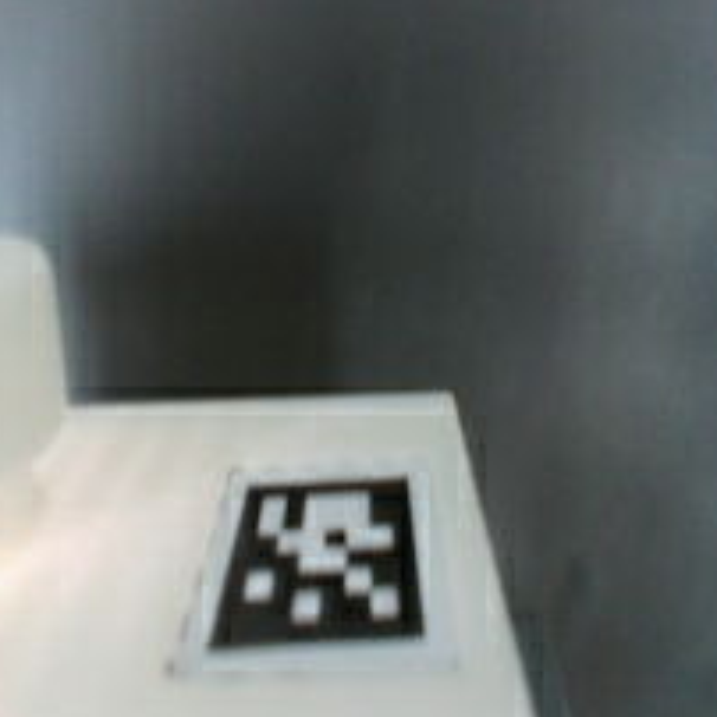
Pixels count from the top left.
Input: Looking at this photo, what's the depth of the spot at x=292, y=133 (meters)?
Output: 0.114
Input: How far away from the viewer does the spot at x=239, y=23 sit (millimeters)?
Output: 110
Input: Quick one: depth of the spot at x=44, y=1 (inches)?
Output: 4.3
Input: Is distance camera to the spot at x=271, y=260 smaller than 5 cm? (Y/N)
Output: N
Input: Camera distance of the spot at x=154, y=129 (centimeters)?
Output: 11.4
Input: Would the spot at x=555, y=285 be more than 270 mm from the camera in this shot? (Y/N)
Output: N
